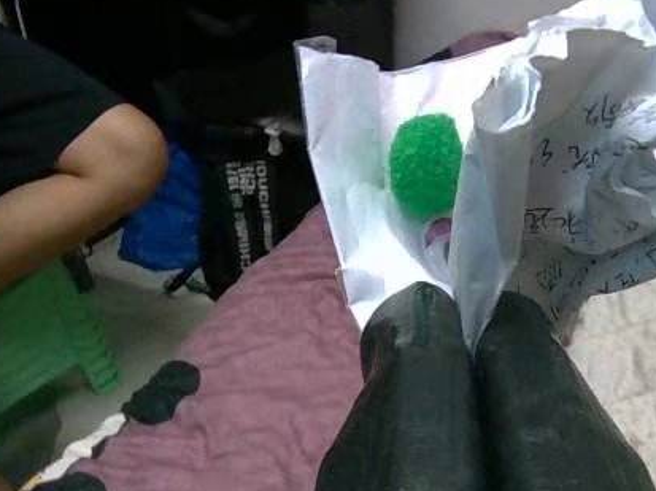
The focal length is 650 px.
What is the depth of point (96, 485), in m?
0.53
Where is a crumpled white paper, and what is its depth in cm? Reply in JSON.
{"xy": [620, 135], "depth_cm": 10.3}
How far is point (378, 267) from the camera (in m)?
0.11
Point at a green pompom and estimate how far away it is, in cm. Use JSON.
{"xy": [424, 158], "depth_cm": 12.0}
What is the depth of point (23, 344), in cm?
99.2
